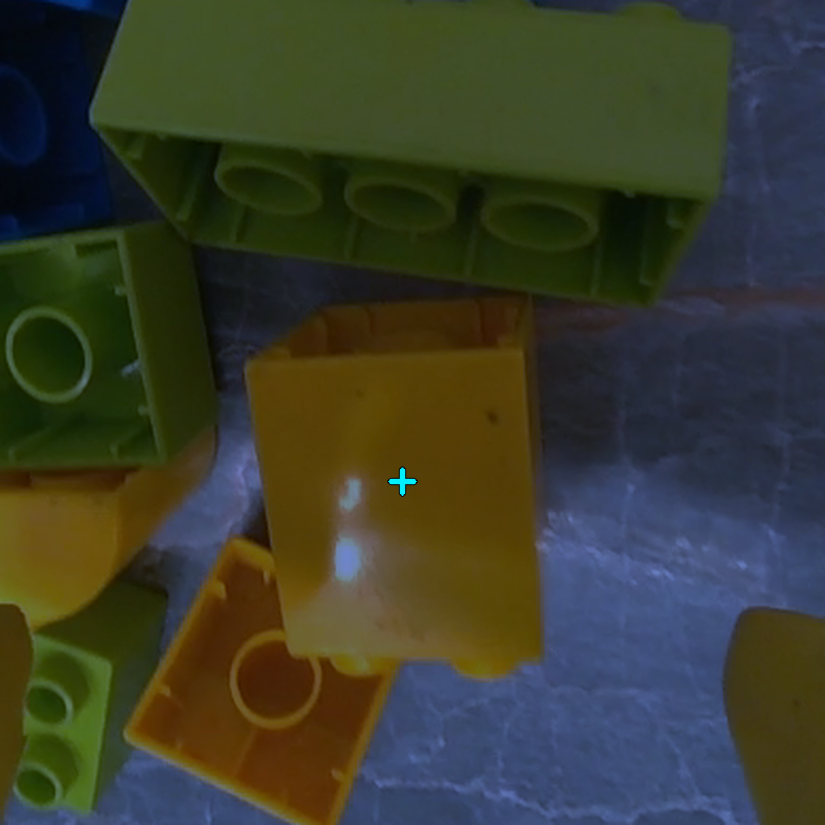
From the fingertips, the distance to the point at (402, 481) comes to 19 mm.
